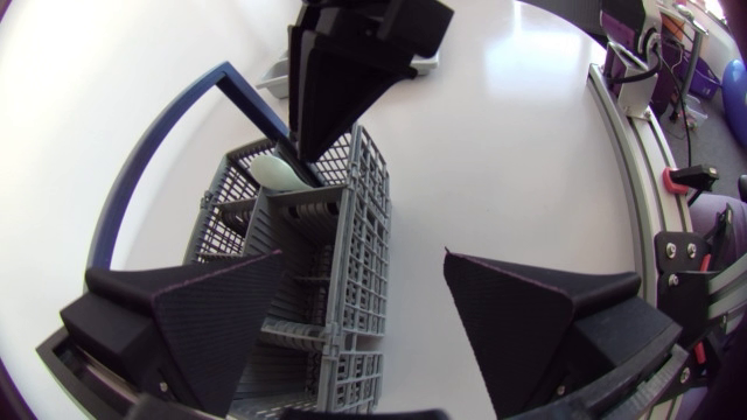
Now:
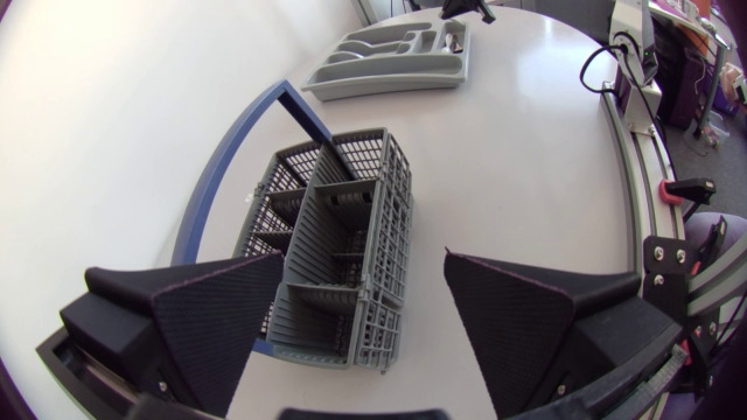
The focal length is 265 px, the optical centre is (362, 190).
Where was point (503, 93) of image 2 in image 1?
[480, 80]
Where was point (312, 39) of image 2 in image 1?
[269, 32]
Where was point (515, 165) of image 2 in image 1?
[501, 159]
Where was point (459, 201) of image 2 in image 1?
[440, 204]
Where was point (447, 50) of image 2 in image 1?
hidden
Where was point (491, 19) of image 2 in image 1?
out of view
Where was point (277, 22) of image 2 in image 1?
[232, 16]
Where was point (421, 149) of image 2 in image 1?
[391, 145]
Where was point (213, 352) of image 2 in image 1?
on the gripper
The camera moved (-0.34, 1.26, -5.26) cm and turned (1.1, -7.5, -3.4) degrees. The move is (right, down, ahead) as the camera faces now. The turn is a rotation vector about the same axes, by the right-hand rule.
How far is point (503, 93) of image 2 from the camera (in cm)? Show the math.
Same point in image 1: (480, 80)
Lens distortion: too large to triangulate
Depth by eye ≈ 38.5 cm
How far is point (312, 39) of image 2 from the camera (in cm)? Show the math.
Same point in image 1: (269, 32)
Lens distortion: too large to triangulate
Depth by eye ≈ 92.4 cm
